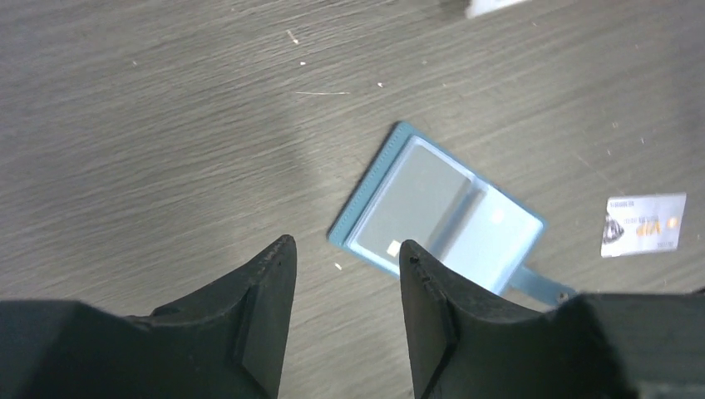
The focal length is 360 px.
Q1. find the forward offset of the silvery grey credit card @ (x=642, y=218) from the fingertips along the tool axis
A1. About 114mm

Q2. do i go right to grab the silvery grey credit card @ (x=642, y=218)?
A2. Yes

